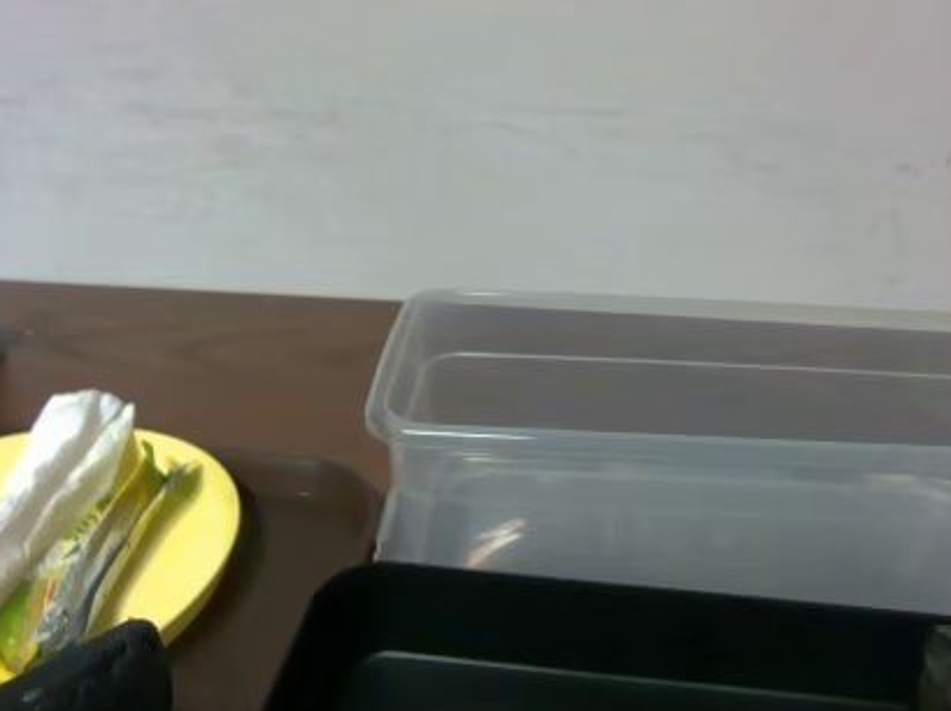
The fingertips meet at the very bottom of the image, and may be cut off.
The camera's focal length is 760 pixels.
> Are my finger tips less than 570 mm off from the white napkin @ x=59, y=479? Yes or no?
Yes
